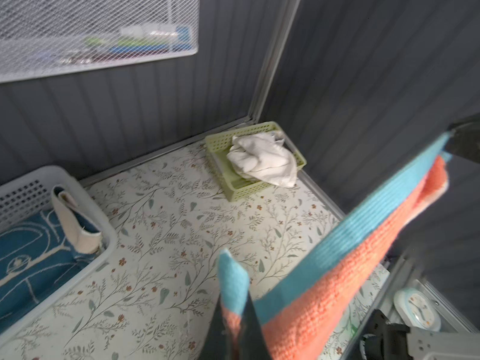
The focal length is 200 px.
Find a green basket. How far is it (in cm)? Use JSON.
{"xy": [234, 191], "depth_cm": 57.0}
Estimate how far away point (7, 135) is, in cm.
41.3
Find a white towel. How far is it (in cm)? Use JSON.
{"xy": [260, 158], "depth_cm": 59.7}
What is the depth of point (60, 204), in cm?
44.3
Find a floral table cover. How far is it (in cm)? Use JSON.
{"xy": [138, 311], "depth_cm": 44.1}
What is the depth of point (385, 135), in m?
0.558
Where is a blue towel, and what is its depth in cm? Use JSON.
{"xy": [4, 274], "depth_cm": 40.6}
